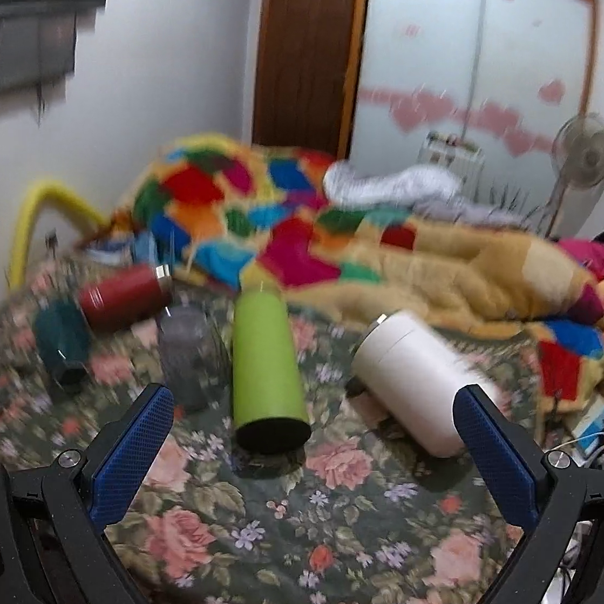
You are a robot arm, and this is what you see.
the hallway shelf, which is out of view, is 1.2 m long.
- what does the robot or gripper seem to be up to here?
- picking up or sorting bottles and cups
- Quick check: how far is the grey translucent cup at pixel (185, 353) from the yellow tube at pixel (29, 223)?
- It comes to 48.2 inches.
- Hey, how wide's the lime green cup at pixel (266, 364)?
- Probably around 2.4 inches.
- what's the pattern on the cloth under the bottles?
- it has a floral print with pink roses and leaves on a dark background.
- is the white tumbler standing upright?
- no, it's lying tipped over on its side.
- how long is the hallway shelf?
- the hallway shelf is 1.2 m long.
